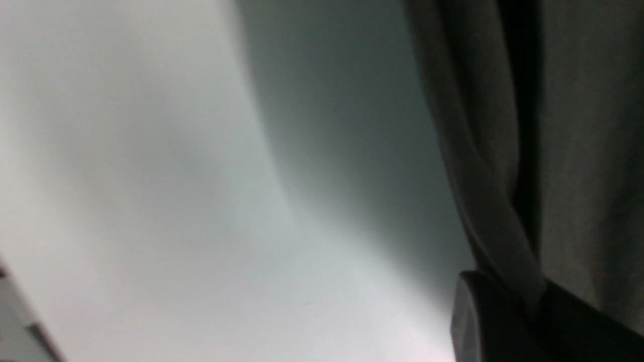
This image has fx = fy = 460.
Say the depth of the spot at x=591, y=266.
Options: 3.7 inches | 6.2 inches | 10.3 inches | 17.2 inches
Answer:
10.3 inches
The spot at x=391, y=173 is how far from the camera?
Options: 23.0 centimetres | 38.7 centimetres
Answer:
23.0 centimetres
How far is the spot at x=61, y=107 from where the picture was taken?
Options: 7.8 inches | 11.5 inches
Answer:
7.8 inches
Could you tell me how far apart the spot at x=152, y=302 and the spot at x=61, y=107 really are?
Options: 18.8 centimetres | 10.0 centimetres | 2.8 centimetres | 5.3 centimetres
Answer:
10.0 centimetres
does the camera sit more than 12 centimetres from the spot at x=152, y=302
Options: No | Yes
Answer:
Yes
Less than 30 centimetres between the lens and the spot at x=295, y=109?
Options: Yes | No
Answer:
Yes
